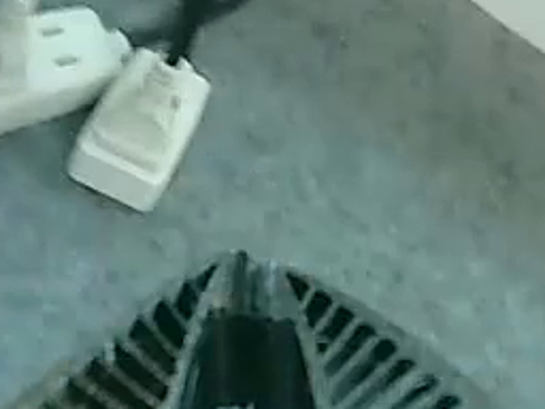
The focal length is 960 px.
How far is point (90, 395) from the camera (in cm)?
9.8
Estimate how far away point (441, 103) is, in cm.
38.3
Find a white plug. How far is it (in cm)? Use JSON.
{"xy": [133, 141], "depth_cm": 30.2}
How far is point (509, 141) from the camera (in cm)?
38.4
